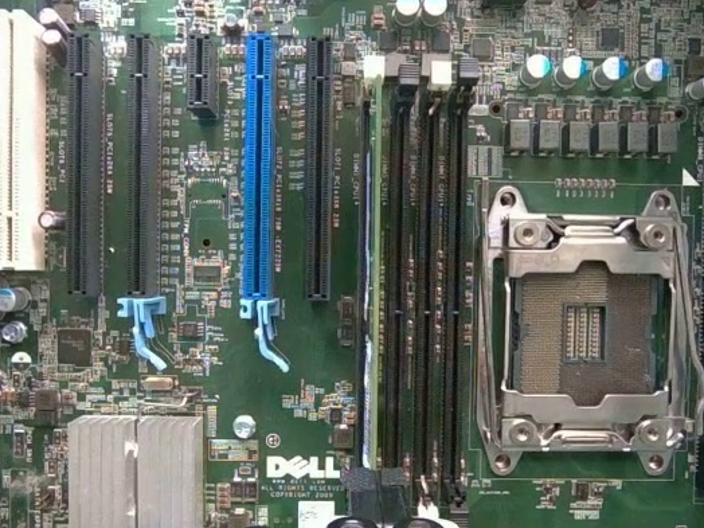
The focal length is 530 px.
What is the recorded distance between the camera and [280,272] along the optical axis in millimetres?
190

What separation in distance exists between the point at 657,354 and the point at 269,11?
0.613 ft

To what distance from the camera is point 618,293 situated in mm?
189

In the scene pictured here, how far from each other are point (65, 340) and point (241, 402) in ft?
0.221

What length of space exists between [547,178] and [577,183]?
1.1 centimetres

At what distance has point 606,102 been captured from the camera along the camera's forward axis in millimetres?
194

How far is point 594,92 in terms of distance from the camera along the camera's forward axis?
0.635 ft

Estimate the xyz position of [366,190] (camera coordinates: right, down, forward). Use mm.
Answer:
(5, -26, 188)

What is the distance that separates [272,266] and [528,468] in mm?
119

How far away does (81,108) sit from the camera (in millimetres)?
184

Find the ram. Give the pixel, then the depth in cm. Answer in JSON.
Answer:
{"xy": [375, 282], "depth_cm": 17.5}

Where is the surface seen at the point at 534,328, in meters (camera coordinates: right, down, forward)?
(0.065, 0.023, 0.188)

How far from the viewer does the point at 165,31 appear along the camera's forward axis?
0.192m

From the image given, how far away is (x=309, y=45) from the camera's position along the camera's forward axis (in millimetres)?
184

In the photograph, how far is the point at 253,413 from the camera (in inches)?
7.43
